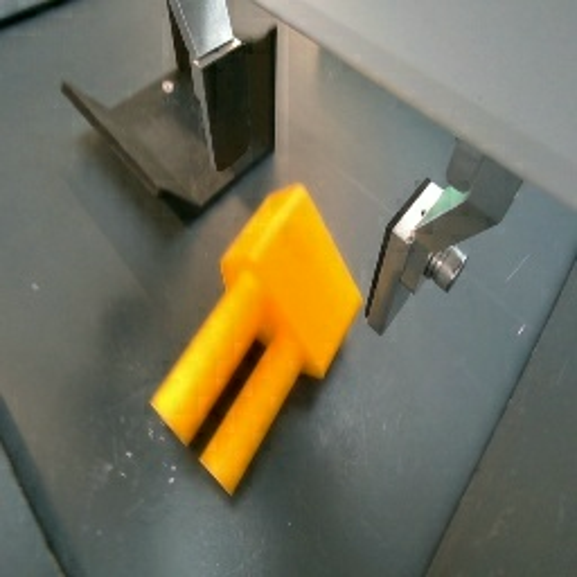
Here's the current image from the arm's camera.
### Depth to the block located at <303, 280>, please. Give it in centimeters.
16.9 centimeters

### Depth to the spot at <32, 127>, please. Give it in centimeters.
28.9 centimeters

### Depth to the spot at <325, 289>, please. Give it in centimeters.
17.7 centimeters

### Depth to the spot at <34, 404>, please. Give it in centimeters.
18.9 centimeters

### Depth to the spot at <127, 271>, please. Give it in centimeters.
23.0 centimeters

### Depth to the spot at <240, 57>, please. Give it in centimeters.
15.3 centimeters

